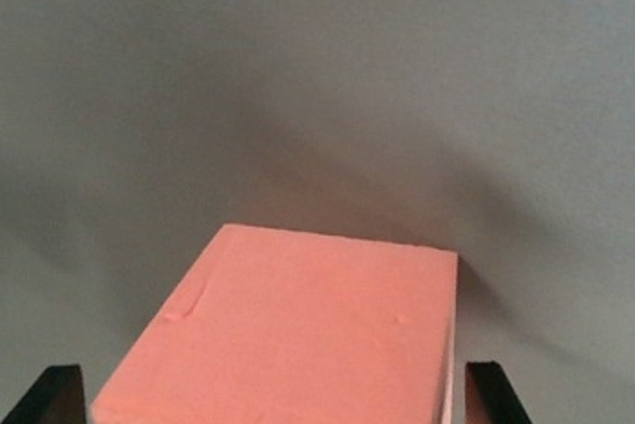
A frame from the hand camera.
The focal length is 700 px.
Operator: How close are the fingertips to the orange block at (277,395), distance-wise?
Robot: Around 44 millimetres
